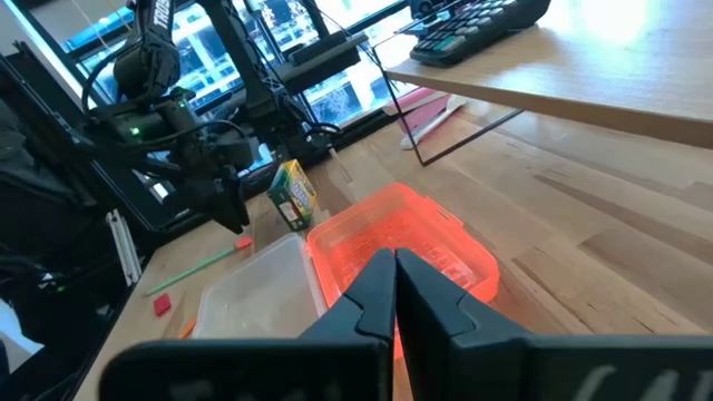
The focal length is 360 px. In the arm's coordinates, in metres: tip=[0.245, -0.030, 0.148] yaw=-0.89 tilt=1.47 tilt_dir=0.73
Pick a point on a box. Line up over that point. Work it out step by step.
Box: pixel (291, 193)
Going straight down, the gripper lands: below the image
Error right in the image ≈ -0.168 m
Error up in the image ≈ 0.374 m
Image right, in the arm's axes = (cos(yaw), sin(yaw)) = (cos(-0.89), sin(-0.89)) = (0.629, -0.777)
Image up, in the arm's axes = (-sin(yaw), cos(yaw)) = (0.777, 0.629)
Move = error right * image right + error up * image up = -0.168 * (0.629, -0.777) + 0.374 * (0.777, 0.629) = (0.185, 0.366) m
New position = tip + move = (0.245, -0.030) + (0.185, 0.366) = (0.430, 0.336) m
Length of the move = sqrt(0.185^2 + 0.366^2) = 0.410 m
Already lined up (within 0.02 m)? 0.410 >= 0.02, so no
